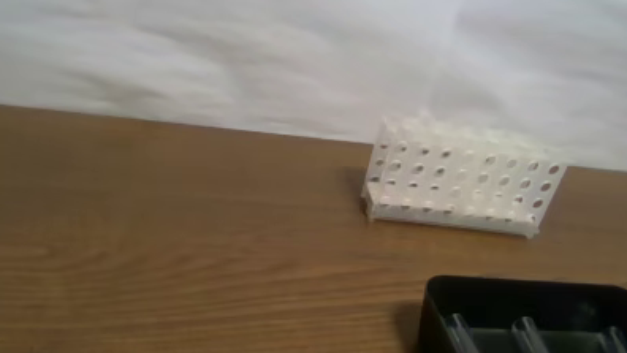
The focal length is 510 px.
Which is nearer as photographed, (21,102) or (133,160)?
(133,160)

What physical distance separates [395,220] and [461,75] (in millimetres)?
243

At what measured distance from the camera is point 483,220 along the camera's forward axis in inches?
20.53

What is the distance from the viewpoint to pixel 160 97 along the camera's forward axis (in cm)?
60.9

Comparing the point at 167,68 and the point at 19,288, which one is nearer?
the point at 19,288

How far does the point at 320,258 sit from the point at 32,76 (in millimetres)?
401

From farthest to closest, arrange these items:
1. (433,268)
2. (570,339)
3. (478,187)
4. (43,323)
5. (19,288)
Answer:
(478,187)
(433,268)
(570,339)
(19,288)
(43,323)

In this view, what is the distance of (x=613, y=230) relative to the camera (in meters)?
0.587

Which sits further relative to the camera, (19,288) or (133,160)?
(133,160)

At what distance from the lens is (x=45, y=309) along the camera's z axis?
32.5 cm

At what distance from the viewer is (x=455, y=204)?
51.1cm

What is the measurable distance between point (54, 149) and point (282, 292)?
0.295 meters

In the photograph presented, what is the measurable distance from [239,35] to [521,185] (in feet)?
1.130

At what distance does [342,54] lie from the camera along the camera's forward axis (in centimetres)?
61.5

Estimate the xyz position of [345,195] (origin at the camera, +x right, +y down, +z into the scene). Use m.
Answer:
(0.034, 0.020, 0.540)

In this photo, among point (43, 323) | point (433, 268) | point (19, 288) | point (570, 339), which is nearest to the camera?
point (43, 323)

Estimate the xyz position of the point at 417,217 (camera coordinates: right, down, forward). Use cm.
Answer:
(10.3, 4.1, 51.0)

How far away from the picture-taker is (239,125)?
25.20 inches

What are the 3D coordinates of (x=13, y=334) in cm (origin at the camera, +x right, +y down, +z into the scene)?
(-18.3, 9.7, 30.2)

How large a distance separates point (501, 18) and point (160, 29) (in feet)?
1.304

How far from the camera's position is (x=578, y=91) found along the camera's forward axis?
0.687m

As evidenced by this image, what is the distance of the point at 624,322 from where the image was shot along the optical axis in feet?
1.287

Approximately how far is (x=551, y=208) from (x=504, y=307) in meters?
0.274
